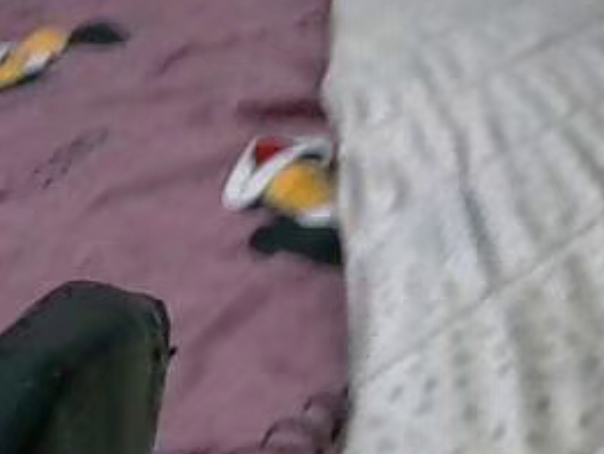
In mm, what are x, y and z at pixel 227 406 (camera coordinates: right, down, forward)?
(-26, 65, 343)

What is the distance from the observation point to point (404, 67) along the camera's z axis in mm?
727

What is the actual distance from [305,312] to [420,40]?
42.3 cm

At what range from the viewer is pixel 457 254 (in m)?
0.480

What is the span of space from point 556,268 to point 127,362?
15.61 inches

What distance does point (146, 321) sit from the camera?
9.4 centimetres

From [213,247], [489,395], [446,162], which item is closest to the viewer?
[489,395]

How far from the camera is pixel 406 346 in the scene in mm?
417

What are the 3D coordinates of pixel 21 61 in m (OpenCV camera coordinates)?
(-0.213, -0.127, 0.753)

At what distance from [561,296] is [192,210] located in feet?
0.642

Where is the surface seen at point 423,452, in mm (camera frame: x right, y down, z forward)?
(46, 86, 353)

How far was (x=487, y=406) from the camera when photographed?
37.3cm

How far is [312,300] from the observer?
0.422m

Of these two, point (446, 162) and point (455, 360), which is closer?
point (455, 360)

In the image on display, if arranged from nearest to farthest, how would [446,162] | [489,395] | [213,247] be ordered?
[489,395] < [213,247] < [446,162]

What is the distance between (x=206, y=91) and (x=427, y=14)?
27.9 cm

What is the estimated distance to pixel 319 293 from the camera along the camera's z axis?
43.0cm

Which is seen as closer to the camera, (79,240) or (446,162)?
(79,240)

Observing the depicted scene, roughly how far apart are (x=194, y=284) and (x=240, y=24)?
0.392 metres

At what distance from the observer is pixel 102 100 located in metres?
0.662

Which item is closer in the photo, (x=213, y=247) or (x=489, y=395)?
(x=489, y=395)

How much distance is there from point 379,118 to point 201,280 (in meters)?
0.252

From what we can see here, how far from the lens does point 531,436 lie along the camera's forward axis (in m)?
0.355
